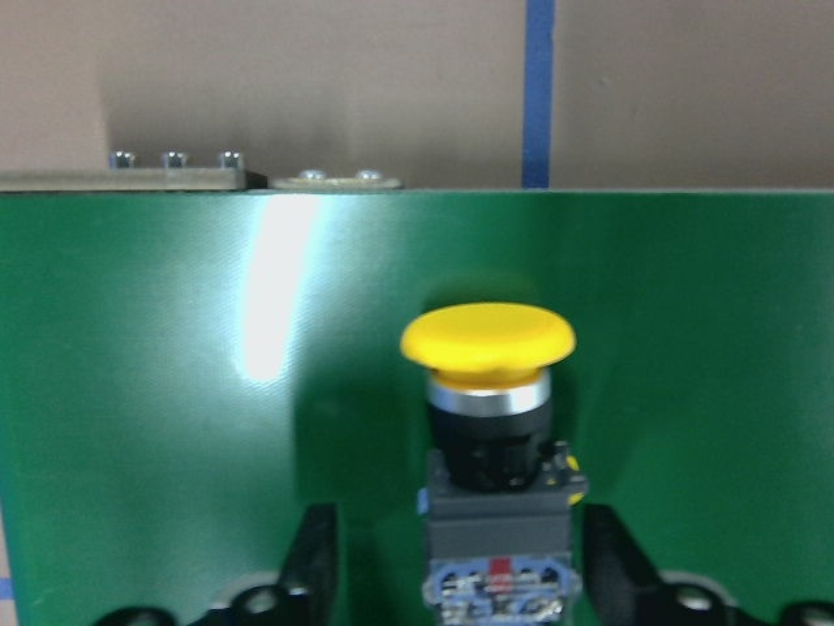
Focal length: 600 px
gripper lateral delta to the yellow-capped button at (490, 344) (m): right 0.004
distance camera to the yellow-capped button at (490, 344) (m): 0.142
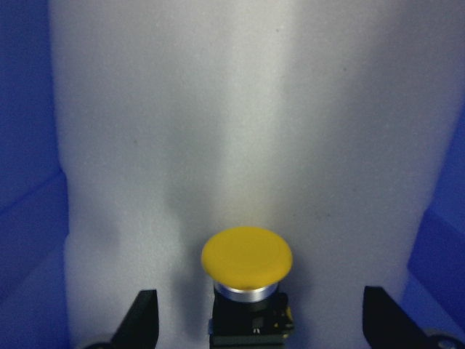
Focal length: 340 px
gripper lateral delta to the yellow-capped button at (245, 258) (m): left 0.007
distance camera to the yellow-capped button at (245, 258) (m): 0.143
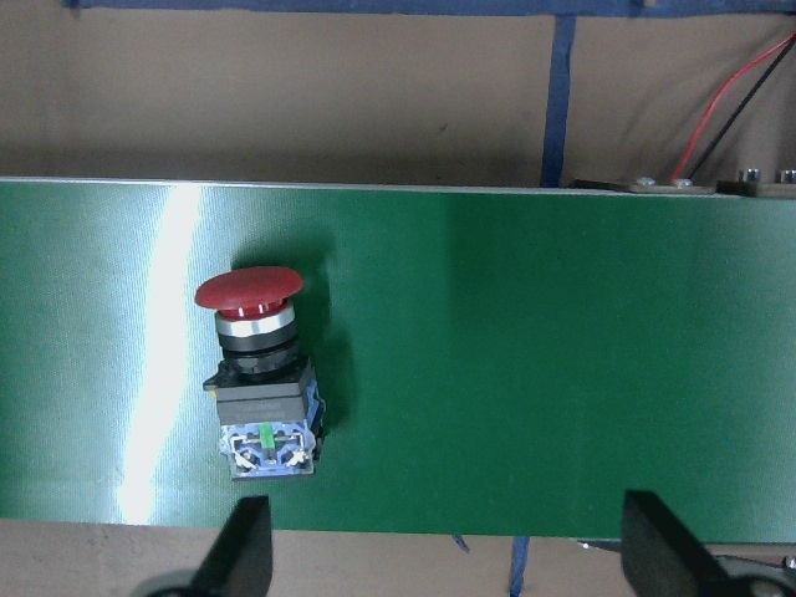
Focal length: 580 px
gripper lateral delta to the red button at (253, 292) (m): left 0.064
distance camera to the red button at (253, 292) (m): 0.206
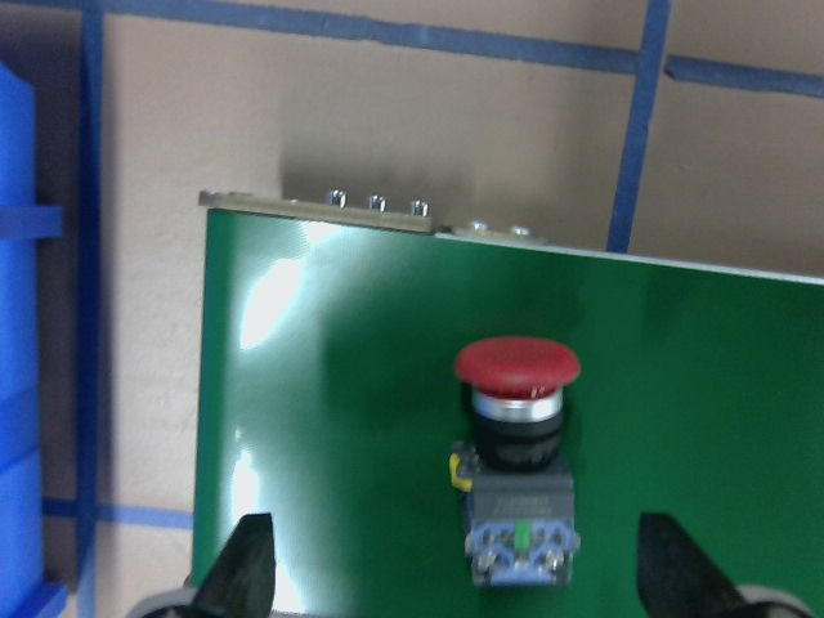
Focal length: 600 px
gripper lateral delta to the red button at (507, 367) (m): right 0.019
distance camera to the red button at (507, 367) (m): 0.203
